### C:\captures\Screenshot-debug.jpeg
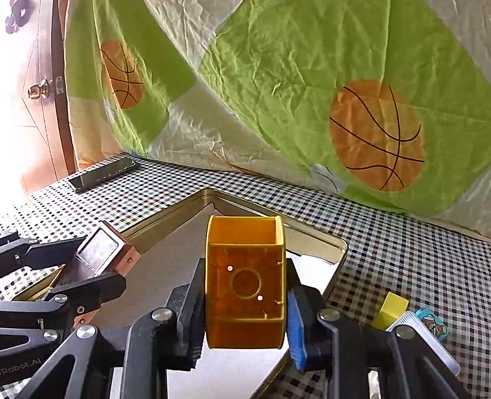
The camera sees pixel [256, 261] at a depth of 9.9 cm.
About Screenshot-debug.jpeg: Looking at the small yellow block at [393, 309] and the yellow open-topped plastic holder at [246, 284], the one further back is the small yellow block.
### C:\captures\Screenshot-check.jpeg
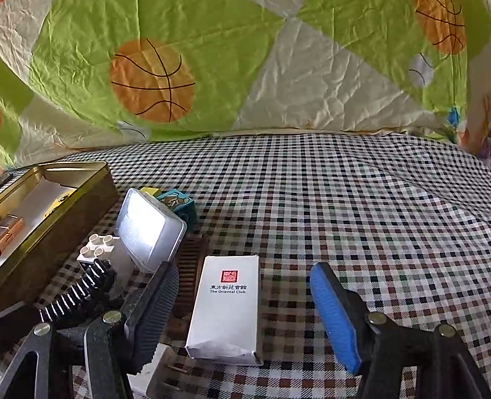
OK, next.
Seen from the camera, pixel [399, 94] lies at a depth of 37.2 cm.
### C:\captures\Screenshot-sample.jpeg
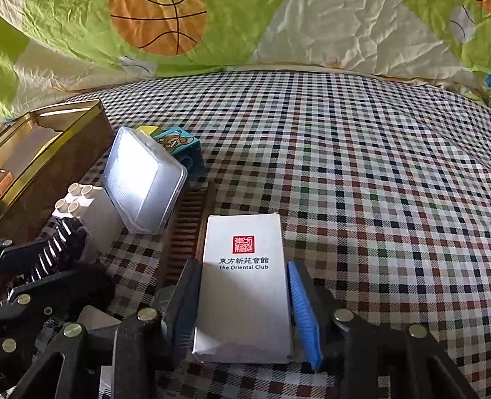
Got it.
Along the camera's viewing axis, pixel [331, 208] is 17.3 cm out.
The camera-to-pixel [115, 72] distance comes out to 38.3 cm.
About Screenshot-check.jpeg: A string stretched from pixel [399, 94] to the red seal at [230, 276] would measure 42.6 cm.
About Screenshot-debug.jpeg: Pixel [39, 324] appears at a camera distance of 8.3 cm.
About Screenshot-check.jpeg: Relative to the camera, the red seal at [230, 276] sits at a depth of 16.9 cm.
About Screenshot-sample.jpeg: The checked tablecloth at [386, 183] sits 18.6 cm from the camera.
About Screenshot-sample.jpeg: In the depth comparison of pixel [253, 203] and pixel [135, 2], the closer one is pixel [253, 203].
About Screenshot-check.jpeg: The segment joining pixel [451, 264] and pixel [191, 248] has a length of 24.2 cm.
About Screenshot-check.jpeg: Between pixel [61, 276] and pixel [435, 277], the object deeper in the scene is pixel [61, 276].
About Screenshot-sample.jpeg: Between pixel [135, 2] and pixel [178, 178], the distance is 32.6 cm.
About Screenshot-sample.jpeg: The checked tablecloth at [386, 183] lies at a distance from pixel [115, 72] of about 45.8 cm.
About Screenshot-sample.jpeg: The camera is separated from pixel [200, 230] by 15.2 cm.
